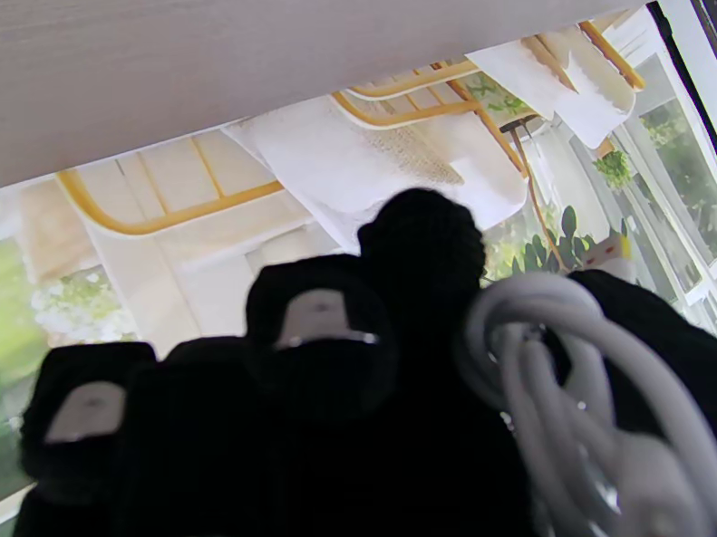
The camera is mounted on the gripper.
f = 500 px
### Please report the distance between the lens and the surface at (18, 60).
7.9 in

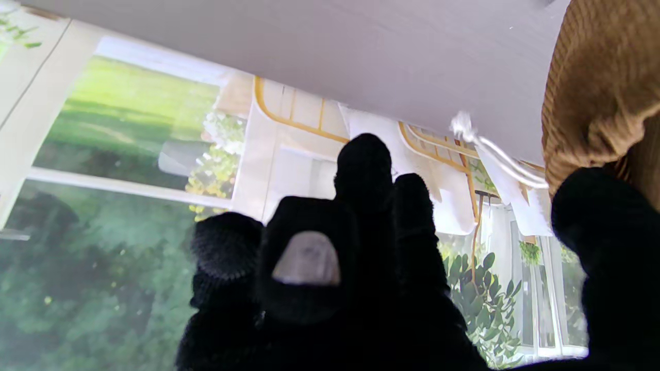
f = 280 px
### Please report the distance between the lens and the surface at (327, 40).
13.6 in

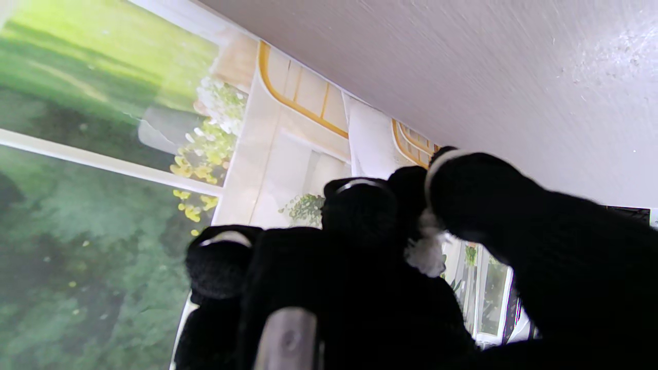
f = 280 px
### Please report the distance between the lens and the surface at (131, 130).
10.9 in

